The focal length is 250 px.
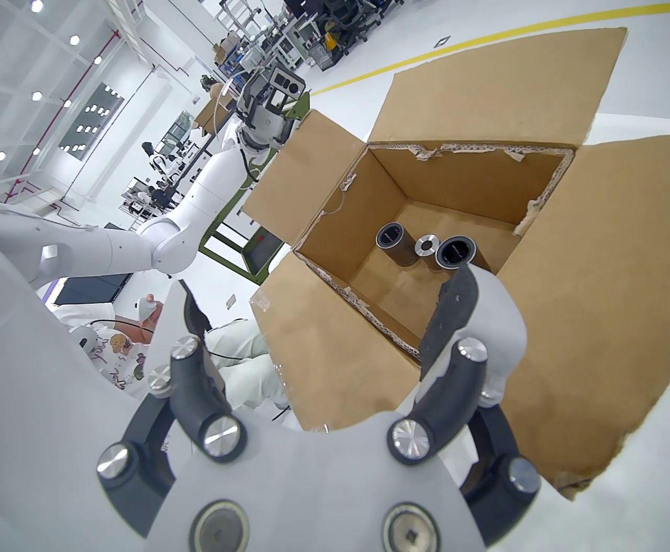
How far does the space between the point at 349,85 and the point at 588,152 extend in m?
3.311

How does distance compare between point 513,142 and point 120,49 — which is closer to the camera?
point 513,142

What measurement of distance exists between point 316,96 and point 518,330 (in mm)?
4059

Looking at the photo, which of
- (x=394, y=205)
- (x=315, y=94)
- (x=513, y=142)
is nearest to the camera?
(x=513, y=142)

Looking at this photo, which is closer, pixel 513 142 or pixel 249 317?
pixel 513 142

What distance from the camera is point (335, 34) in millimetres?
3283

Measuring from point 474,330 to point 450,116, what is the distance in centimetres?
32.2

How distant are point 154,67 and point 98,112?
1.526 meters

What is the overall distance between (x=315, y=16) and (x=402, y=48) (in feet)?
5.457

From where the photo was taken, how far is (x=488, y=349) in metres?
0.074

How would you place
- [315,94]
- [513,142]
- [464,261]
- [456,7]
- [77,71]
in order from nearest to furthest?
1. [513,142]
2. [464,261]
3. [456,7]
4. [315,94]
5. [77,71]

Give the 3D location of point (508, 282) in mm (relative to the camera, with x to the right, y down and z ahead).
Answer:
(143, 13, 186)

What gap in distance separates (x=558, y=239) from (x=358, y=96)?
293.7 cm

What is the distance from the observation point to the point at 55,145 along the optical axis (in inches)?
188.45

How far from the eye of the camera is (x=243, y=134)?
1.567 feet

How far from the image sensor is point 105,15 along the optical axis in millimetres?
4504

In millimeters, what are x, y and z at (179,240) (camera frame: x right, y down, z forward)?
(-305, -54, 524)

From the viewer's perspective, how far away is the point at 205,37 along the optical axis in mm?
4702

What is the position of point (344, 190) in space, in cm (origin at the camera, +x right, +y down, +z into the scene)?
(3.4, -13.3, 43.9)

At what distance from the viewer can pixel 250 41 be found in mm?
4558

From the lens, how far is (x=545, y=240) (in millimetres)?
178

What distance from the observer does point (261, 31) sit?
14.347 feet

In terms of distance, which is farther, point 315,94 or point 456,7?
point 315,94
